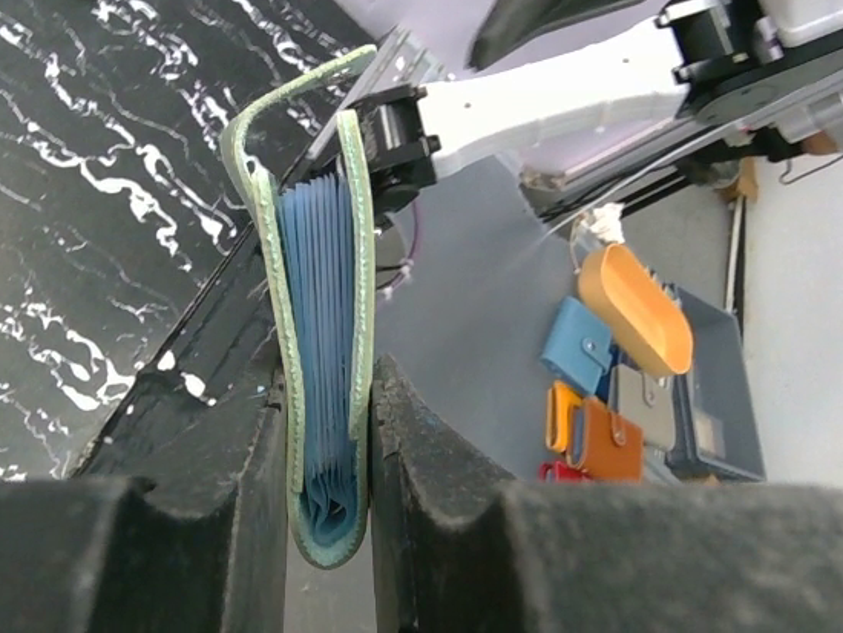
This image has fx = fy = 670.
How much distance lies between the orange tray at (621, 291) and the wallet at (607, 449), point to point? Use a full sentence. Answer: From the orange tray at (621, 291) to the wallet at (607, 449) it is 21.2 centimetres.
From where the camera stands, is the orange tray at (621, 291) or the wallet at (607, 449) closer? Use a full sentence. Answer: Of the orange tray at (621, 291) and the wallet at (607, 449), the camera is closer to the wallet.
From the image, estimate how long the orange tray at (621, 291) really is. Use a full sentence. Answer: The longest side of the orange tray at (621, 291) is approximately 19.9 centimetres.
